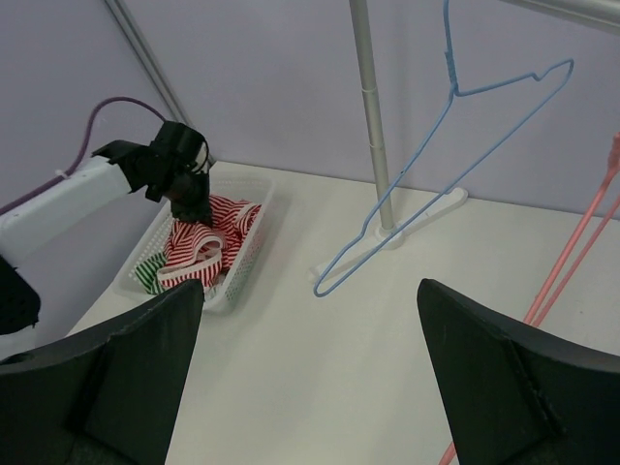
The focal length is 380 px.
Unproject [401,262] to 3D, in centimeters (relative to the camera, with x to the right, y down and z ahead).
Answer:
(17.1, 4.9, 74.2)

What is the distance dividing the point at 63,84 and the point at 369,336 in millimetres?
790

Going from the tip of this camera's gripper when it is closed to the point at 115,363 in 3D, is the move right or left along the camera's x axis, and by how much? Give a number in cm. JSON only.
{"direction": "left", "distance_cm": 4.2}

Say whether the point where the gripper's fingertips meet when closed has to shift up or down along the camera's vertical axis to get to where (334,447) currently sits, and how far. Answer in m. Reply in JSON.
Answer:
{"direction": "down", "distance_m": 0.295}

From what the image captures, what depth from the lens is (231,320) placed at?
0.758m

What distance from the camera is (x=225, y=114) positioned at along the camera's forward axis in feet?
3.138

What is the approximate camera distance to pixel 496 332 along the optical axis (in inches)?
3.50

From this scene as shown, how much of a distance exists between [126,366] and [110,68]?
0.955 meters

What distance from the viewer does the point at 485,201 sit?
783 mm

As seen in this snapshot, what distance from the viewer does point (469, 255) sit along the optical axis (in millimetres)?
713

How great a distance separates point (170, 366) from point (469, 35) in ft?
2.037

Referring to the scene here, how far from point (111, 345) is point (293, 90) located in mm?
782

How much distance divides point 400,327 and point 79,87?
81.7 centimetres

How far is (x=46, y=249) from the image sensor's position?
80.7 centimetres

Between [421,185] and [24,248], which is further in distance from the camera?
[421,185]

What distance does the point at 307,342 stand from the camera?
684 millimetres

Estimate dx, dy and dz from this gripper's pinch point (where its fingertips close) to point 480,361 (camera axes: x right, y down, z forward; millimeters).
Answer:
(44, 12, -55)

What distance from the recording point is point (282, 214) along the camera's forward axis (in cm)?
91.4

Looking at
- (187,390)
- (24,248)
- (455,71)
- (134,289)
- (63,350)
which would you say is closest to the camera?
(63,350)

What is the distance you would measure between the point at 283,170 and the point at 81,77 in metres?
0.495

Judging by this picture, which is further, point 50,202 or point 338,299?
point 338,299

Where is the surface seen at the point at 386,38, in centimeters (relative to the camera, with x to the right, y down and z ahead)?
(11.8, -32.5, 61.7)

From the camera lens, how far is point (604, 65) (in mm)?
509

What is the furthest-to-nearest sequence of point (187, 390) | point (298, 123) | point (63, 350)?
point (298, 123), point (187, 390), point (63, 350)

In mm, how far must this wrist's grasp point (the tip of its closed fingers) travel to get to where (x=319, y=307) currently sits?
587

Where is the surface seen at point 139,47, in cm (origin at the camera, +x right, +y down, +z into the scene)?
(-40.6, -44.1, 87.6)
